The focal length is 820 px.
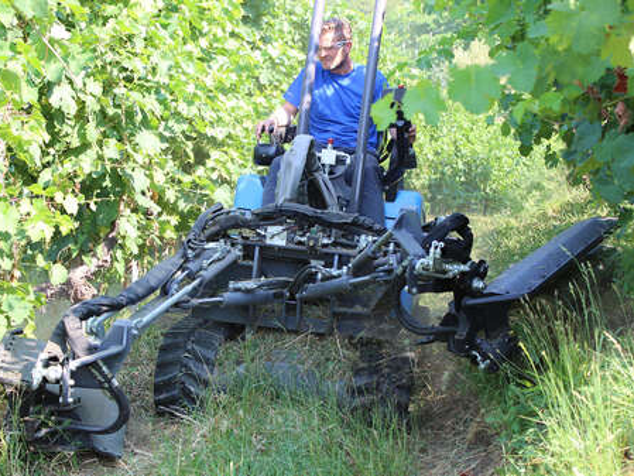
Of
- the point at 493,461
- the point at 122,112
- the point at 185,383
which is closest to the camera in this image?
the point at 493,461

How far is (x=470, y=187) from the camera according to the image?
41.2 feet

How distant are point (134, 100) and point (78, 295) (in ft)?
5.15

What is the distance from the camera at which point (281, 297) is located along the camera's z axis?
13.6 feet

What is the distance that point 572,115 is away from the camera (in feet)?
8.11

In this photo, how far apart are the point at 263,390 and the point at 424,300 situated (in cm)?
308

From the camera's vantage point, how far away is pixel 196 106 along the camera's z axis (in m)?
6.28

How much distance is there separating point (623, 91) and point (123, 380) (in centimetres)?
341

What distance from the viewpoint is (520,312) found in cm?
410

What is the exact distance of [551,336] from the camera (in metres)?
4.04

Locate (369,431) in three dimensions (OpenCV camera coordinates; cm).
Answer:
(24, 90, 382)

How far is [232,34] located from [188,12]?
316 cm

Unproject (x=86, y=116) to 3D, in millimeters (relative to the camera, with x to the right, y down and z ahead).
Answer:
(-1523, -804, 5421)

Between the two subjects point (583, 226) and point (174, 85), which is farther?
point (174, 85)

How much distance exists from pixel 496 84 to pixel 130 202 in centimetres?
484

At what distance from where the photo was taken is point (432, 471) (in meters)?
3.60

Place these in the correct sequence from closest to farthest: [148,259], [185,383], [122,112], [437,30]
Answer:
[185,383]
[122,112]
[148,259]
[437,30]

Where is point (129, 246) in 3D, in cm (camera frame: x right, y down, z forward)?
(-140, 6, 611)

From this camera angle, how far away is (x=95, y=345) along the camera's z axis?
3.22 m

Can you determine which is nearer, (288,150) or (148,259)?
(288,150)

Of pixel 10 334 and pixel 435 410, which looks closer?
pixel 10 334

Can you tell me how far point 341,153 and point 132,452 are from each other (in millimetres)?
2336

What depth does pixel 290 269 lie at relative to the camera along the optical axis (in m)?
4.39
